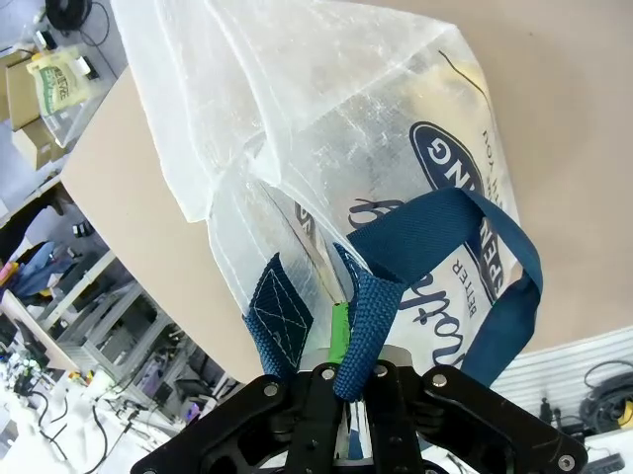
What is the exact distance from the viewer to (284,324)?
138 millimetres

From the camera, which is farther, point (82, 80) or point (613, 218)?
point (82, 80)

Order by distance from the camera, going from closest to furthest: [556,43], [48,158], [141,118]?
[556,43], [141,118], [48,158]

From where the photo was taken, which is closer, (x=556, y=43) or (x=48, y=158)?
(x=556, y=43)

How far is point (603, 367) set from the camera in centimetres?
46.1

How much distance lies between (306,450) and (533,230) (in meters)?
0.333

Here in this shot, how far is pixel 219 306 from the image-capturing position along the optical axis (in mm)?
551

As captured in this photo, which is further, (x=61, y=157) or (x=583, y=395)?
(x=61, y=157)

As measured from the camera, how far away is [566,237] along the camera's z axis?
11.92 inches

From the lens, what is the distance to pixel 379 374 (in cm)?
10.3

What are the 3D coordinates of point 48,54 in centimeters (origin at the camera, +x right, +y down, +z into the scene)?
(-125.0, -92.3, 122.1)

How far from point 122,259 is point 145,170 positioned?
0.215m

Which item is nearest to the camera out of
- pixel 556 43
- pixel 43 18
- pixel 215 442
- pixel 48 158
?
pixel 215 442

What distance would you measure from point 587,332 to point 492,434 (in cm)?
41.0

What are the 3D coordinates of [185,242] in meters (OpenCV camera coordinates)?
(-0.179, -0.007, 0.498)

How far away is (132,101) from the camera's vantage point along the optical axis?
1.293 ft

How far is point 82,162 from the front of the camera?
489mm

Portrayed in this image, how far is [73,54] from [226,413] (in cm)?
193.8

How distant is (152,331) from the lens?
2408mm

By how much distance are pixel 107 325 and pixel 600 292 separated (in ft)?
8.500

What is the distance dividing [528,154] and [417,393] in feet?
0.909

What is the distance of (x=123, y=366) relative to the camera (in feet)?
7.050

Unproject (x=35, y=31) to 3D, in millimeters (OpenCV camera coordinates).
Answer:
(-1528, -1204, 1303)
